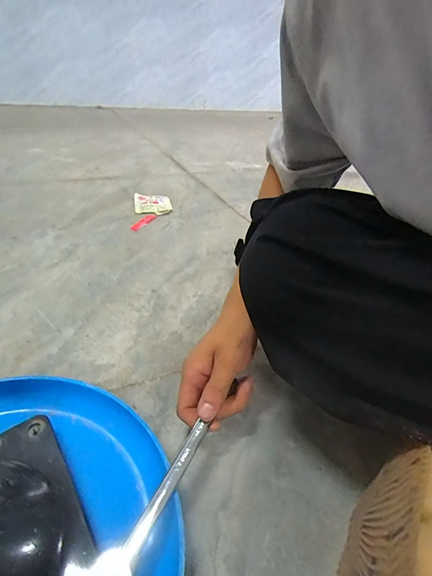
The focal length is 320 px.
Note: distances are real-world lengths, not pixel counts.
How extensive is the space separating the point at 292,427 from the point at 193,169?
965 mm

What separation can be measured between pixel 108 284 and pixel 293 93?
1.212 ft

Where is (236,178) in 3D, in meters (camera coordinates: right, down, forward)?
(0.065, -0.358, 1.029)

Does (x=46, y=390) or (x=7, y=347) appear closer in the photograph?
(x=46, y=390)

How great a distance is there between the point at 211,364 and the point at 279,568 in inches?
6.03

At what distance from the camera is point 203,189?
36.67 inches

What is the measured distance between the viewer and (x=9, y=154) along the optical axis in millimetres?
1097

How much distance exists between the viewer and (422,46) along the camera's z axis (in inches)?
6.20

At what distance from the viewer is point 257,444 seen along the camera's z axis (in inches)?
11.80

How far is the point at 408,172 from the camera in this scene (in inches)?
7.52

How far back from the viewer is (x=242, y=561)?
228 millimetres

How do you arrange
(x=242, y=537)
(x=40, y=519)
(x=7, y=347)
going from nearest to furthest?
(x=40, y=519) → (x=242, y=537) → (x=7, y=347)

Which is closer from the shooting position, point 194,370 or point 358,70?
point 358,70

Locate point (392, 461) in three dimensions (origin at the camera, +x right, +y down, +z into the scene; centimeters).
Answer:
(12.4, 12.2, 22.3)

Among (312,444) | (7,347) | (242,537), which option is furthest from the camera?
(7,347)

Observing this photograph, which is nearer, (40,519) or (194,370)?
(40,519)

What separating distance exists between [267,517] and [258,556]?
0.03 m

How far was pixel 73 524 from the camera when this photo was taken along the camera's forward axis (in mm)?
219

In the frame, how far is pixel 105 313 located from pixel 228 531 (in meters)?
0.30

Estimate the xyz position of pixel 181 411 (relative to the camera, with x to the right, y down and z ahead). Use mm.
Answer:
(-31, 113, 287)

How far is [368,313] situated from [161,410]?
219 millimetres

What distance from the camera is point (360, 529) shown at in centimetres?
20.0

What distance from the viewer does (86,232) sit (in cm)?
64.8
